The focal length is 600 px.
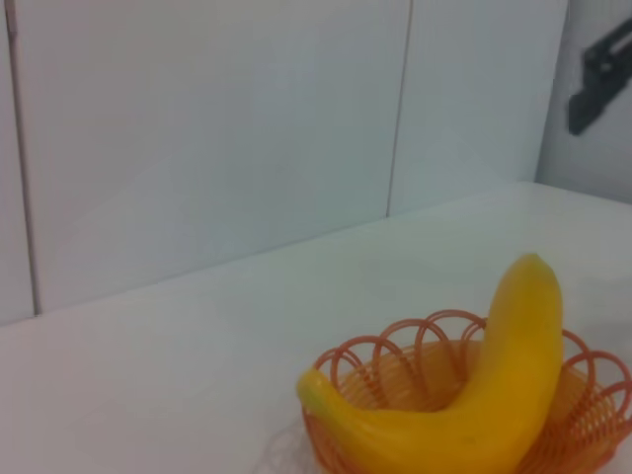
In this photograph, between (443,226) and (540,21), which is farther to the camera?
(540,21)

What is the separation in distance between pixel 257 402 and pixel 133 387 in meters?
0.07

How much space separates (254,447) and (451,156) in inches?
20.10

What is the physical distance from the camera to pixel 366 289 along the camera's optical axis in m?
0.49

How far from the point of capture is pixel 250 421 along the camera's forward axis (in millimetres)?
324

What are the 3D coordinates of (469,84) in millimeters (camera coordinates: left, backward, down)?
(-186, -704, -181)

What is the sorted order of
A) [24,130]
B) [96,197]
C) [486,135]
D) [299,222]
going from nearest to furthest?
[24,130]
[96,197]
[299,222]
[486,135]

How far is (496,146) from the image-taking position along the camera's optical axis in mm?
797

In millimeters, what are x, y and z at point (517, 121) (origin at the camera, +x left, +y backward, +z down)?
(-280, -814, -159)

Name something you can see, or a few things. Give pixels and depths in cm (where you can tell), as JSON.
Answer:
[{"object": "basket", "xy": [395, 355], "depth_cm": 31.4}, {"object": "banana", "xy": [474, 395]}, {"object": "white panelled wall", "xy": [247, 128], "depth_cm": 49.4}]

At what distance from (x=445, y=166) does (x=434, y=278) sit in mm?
245

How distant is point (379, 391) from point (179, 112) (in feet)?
0.85

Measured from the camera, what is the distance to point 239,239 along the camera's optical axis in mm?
527

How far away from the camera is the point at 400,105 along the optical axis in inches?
24.66

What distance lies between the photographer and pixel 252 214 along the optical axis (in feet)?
1.73

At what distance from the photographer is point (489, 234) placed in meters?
0.64

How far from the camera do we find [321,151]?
1.853 feet
